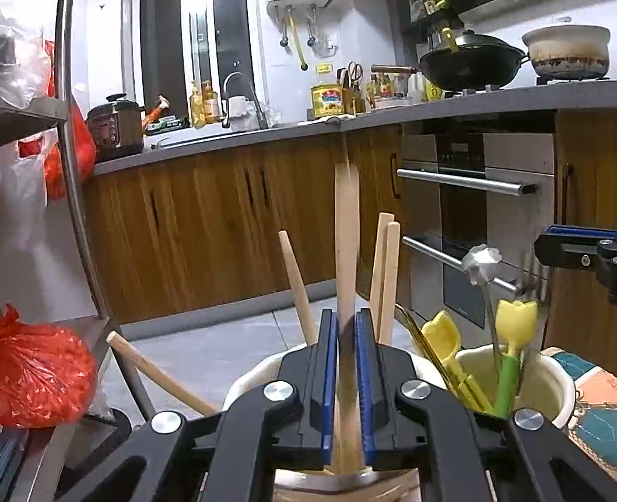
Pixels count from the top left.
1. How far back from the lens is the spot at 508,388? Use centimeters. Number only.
16.6
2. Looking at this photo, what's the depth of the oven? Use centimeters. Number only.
79.2
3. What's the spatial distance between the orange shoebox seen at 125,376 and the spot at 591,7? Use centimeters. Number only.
Orange shoebox not visible
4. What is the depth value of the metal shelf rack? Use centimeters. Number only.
56.8
